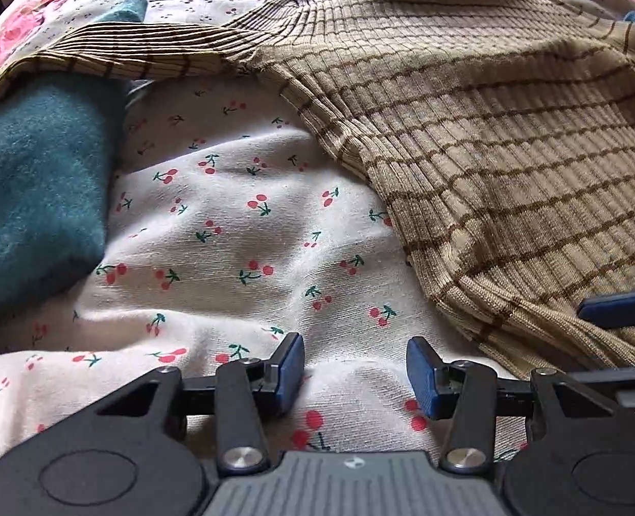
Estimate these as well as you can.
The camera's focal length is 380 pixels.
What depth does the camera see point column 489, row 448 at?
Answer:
About 6 cm
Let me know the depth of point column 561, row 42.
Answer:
About 25 cm
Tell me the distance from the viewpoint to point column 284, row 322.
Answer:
About 19 cm
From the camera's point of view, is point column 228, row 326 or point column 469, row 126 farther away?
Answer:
Point column 469, row 126
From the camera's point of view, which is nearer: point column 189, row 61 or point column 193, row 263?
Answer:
Point column 193, row 263
